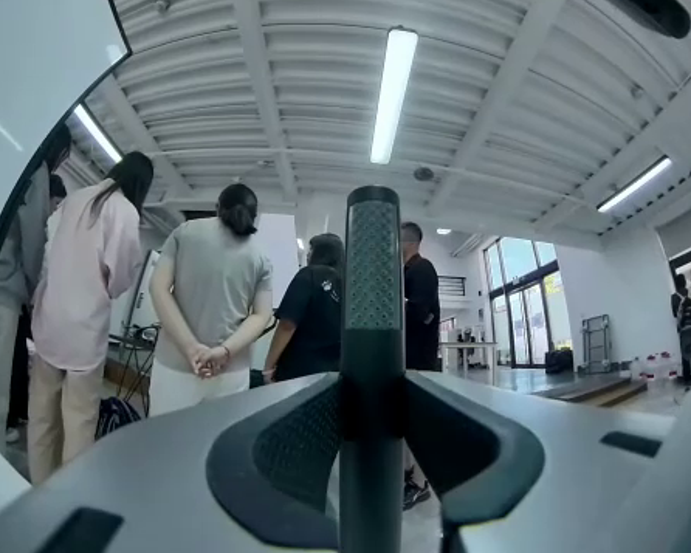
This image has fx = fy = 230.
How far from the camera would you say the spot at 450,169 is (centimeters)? The camera is 201.3 centimeters from the spot at 450,169.
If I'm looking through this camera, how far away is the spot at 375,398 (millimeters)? 98 millimeters, roughly.
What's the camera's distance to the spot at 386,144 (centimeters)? Roughly 174.4 centimeters.
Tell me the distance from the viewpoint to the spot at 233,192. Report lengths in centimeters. It's about 88.7 centimeters away.
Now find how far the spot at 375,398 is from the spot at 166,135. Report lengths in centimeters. Roughly 328.6 centimeters in a straight line.
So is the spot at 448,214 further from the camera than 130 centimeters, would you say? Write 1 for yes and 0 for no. 1
